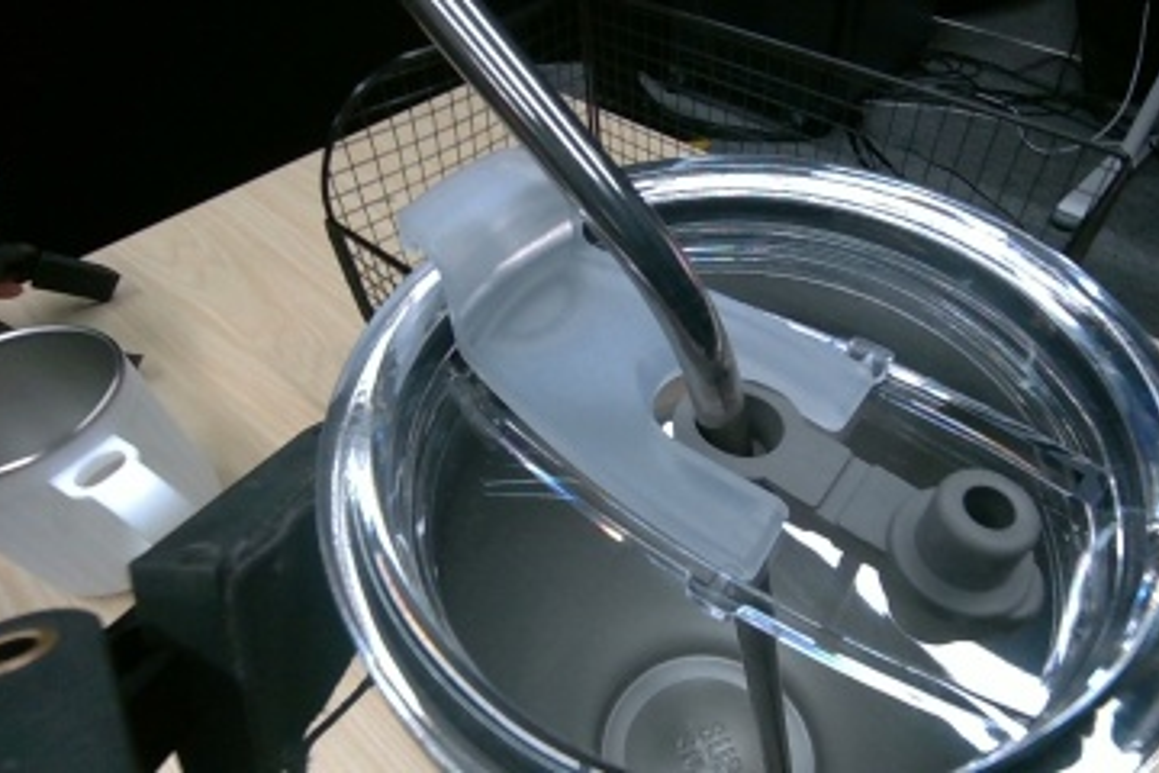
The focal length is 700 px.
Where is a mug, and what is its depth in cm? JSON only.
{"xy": [101, 475], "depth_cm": 27.6}
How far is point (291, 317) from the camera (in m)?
0.462
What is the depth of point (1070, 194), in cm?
161.3
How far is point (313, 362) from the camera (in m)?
0.433
